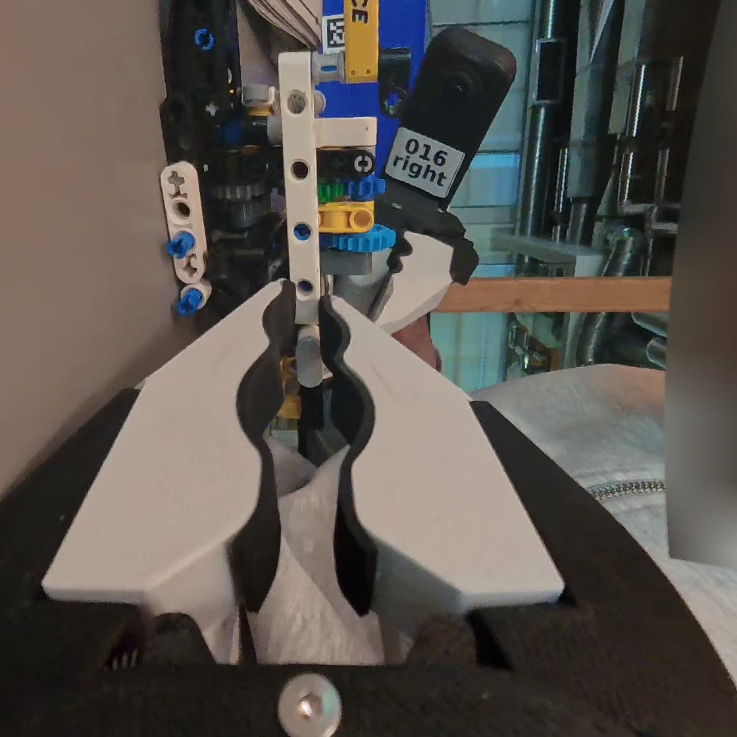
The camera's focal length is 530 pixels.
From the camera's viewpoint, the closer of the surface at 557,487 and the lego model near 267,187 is the surface at 557,487.
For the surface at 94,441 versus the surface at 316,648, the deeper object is the surface at 316,648.
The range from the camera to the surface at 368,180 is 14.3 centimetres.
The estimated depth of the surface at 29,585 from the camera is 6.2 centimetres.
